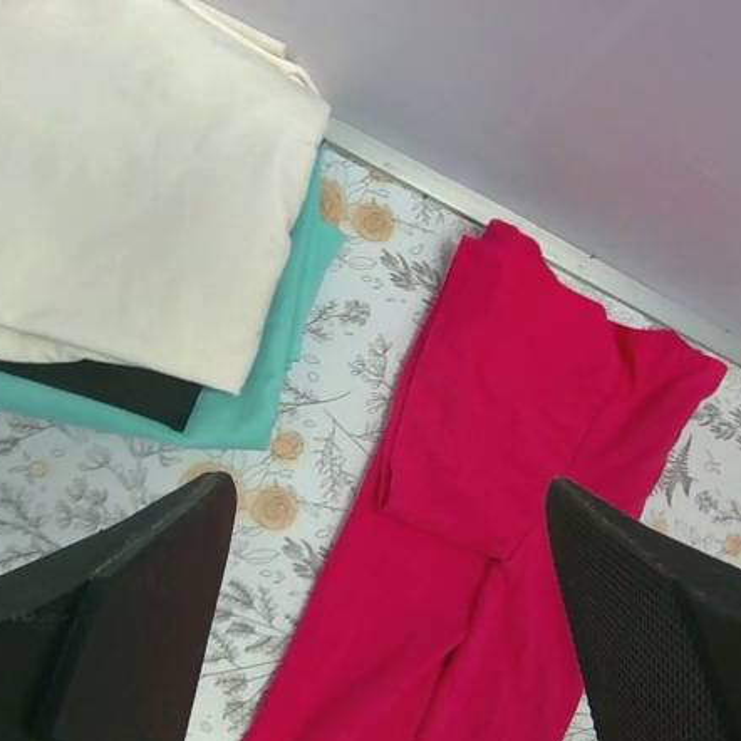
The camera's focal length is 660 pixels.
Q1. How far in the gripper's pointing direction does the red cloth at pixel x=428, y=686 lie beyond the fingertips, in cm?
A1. 5.2 cm.

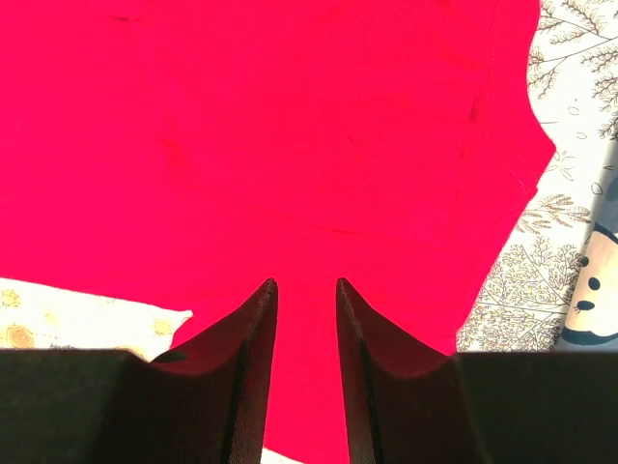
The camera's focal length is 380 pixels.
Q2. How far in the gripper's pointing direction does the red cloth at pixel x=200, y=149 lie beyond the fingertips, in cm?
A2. 12.5 cm.

